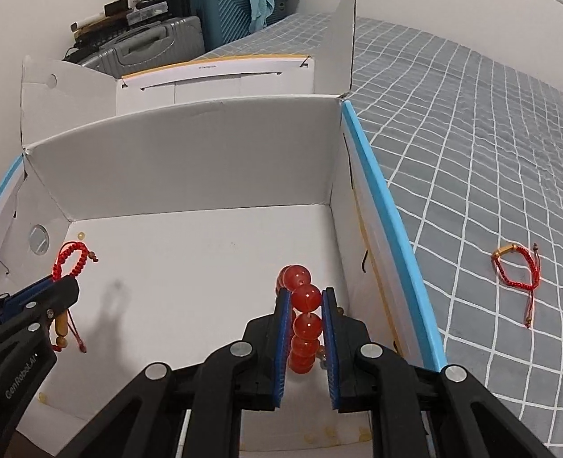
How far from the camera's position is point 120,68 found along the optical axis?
1.829 ft

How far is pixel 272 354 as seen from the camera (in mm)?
75

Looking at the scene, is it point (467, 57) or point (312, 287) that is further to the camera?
point (467, 57)

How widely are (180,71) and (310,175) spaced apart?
12.31 inches

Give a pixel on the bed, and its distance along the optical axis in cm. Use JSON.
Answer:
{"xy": [502, 153], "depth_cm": 36.2}

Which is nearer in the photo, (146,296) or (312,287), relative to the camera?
(312,287)

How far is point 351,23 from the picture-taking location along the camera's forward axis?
0.567ft

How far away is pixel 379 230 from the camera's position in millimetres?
129

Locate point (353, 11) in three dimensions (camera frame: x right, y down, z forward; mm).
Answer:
(53, -176, 165)

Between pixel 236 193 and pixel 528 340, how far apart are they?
321mm

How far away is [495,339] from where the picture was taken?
0.172 meters

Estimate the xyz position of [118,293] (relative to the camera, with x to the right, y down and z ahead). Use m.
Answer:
(-0.156, 0.060, 0.223)

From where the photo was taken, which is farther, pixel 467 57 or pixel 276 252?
pixel 467 57

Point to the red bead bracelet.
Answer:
(304, 318)

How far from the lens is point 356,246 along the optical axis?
0.591ft

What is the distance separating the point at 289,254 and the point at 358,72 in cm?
54.6

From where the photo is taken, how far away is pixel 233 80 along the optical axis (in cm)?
38.6

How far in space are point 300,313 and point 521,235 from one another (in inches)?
12.31

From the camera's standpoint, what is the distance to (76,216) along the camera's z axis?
0.892 ft
